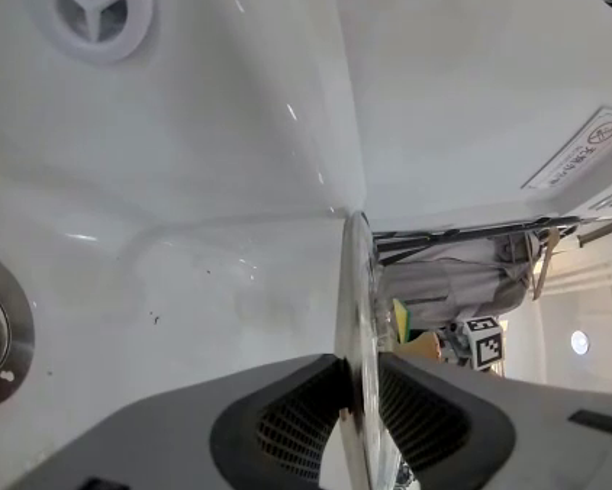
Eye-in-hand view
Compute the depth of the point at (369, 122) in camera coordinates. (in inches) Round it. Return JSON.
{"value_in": 8}
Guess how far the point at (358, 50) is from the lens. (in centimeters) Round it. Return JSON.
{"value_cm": 14}
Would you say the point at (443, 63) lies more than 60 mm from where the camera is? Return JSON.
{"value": true}
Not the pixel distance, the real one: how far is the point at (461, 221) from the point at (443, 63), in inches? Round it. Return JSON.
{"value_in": 17}
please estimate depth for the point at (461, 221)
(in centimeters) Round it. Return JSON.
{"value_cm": 44}
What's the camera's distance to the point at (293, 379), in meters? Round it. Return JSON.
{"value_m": 0.08}
